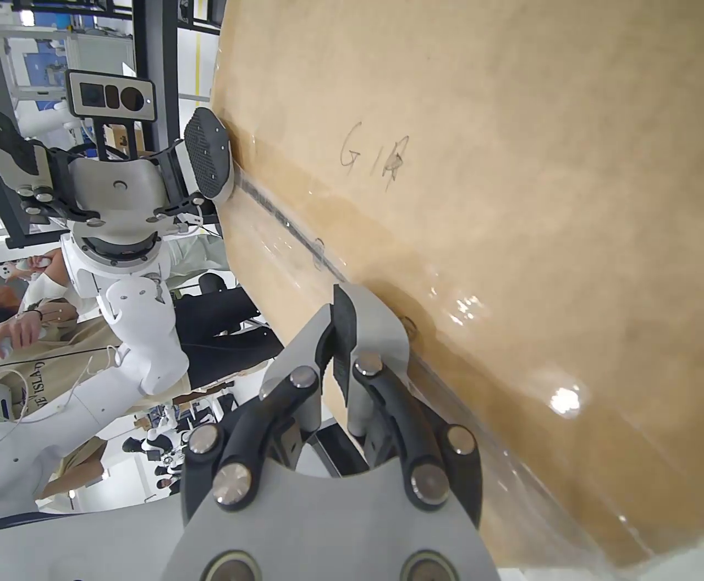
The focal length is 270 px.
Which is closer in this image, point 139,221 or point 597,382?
point 597,382

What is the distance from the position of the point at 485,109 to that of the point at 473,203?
2.7cm

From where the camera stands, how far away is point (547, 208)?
0.225 feet

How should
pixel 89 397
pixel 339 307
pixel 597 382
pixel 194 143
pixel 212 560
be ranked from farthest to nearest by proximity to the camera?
pixel 89 397 → pixel 194 143 → pixel 339 307 → pixel 597 382 → pixel 212 560

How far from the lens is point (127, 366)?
45.0 cm

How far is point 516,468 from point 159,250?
12.99 inches

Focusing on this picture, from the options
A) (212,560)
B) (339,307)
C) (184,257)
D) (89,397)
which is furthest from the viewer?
(184,257)

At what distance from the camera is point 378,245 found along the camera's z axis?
117 mm

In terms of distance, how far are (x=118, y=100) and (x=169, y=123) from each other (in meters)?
0.420

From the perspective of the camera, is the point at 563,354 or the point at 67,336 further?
the point at 67,336

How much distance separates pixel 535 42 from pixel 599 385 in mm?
92

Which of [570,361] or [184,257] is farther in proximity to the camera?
[184,257]

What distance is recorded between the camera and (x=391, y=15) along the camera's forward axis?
0.281 feet

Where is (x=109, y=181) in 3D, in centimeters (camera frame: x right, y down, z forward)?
(-16.7, -7.5, 17.7)

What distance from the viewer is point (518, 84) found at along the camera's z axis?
0.065 meters

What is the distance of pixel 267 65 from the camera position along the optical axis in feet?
0.466

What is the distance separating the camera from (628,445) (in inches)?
2.62

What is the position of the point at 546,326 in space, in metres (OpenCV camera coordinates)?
(0.059, 0.011, 0.076)

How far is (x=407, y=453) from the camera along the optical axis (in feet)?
0.203

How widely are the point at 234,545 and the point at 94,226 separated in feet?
0.778

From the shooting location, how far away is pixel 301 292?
17.8 cm

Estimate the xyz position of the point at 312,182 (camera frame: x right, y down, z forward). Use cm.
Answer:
(-1.8, -5.5, 13.9)

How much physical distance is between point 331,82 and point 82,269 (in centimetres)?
30.9
